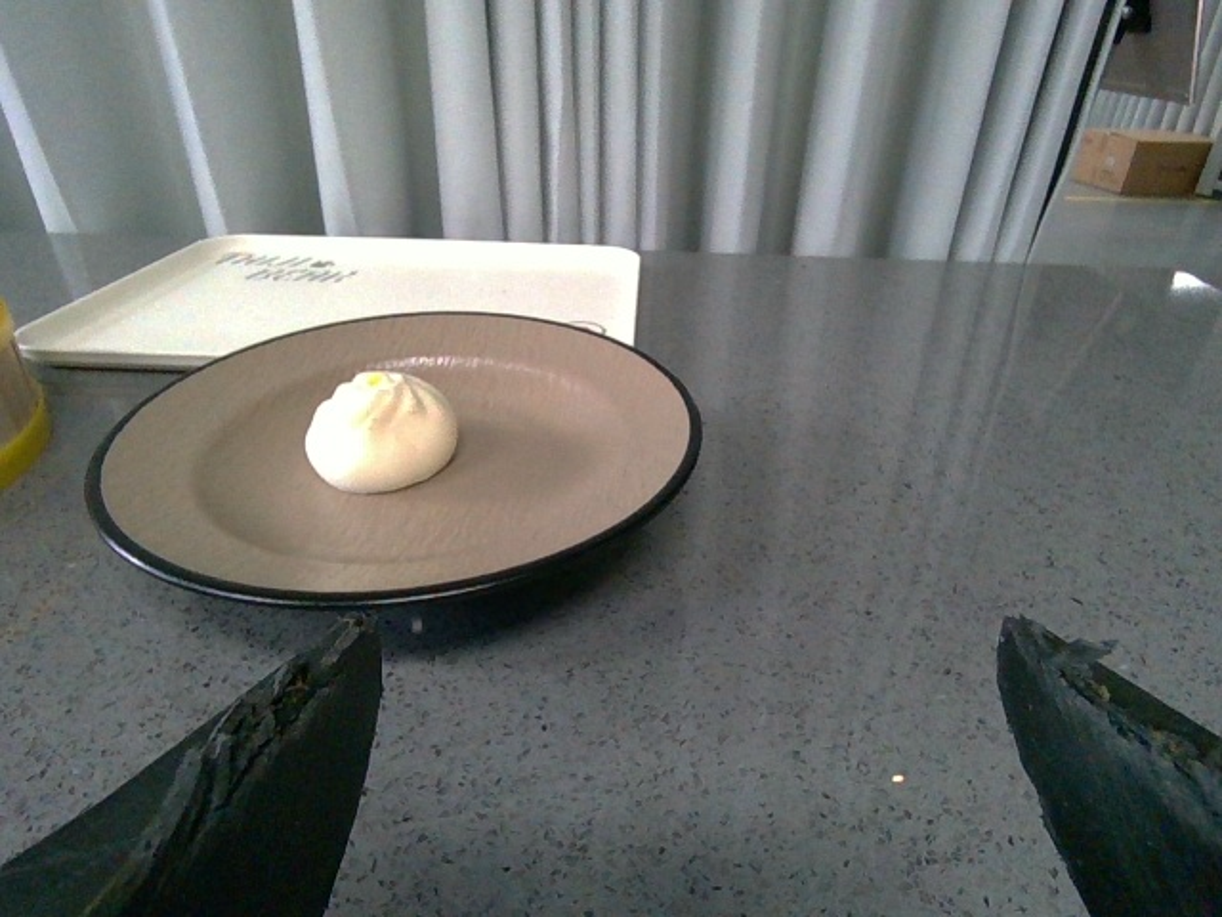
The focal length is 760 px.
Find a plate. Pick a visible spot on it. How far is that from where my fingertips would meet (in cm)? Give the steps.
Where the fingertips would meet: at (671, 638), depth ~ 10.0 cm
Plate: at (579, 434), depth ~ 33.8 cm
Ahead = object depth - fingertip depth = 33.8 - 10.0 = 23.8 cm
Right of the fingertips ~ -2.2 cm
Down from the fingertips ~ -3.7 cm
Total distance = sqrt(ahead**2 + right**2 + down**2) = sqrt(23.8**2 + (-2.2)**2 + (-3.7)**2) = 24.2 cm
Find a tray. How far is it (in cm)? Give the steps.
Position in the image: (226, 295)
Edge pixels: (58, 310), (635, 277)
Apparent size = sqrt((635 - 58)**2 + (310 - 277)**2) = 578 px
True size ~ 41.4 cm
Depth = focal length * true size / apparent size = 760 * 41.4 / 578 = 54.4 cm
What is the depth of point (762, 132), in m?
0.678
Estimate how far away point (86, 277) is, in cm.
63.5
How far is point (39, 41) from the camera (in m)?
0.668
